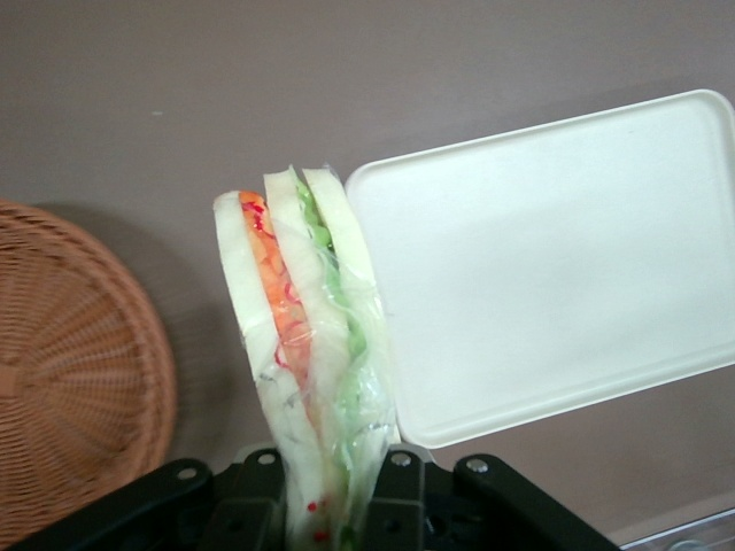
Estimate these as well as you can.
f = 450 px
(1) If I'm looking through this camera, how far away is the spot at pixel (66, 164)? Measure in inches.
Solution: Looks like 15 in.
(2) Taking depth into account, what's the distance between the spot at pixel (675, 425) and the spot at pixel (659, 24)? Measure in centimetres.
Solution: roughly 39 cm
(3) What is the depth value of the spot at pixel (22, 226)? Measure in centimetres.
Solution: Roughly 32 cm.
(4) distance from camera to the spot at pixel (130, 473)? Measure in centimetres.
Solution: It's 35 cm away.
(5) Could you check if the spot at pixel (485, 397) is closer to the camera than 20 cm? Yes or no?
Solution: No
